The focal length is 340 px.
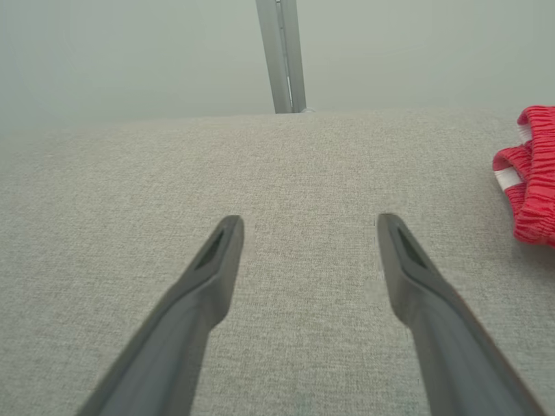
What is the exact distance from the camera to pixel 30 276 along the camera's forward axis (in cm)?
24.9

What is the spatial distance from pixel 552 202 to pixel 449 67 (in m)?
0.514

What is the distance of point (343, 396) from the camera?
0.528 ft

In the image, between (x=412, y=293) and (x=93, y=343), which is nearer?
(x=412, y=293)

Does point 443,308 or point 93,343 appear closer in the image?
point 443,308

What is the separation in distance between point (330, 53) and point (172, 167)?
0.433m

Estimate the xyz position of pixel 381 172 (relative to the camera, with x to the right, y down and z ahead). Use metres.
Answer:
(0.089, -0.030, 0.282)

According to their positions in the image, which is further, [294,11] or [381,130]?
[294,11]

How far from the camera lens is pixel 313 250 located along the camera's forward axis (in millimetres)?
227

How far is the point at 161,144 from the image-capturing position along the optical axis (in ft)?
1.273

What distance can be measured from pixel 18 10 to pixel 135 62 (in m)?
0.254

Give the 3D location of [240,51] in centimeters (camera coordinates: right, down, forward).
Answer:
(-7.2, -30.7, 65.0)

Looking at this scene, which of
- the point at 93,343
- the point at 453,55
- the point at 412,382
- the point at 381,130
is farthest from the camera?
the point at 453,55

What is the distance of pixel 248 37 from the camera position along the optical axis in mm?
631

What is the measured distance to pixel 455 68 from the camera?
58.0cm

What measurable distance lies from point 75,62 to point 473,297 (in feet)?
2.793

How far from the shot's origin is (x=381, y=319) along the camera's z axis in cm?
18.4

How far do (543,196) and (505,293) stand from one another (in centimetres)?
5.8

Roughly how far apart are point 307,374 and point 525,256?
0.152 meters

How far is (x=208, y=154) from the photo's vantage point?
13.74 inches

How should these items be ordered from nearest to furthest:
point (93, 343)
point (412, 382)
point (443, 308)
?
1. point (443, 308)
2. point (412, 382)
3. point (93, 343)

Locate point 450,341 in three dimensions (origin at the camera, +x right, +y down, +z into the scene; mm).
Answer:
(35, 27, 67)

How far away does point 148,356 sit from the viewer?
2.62 inches
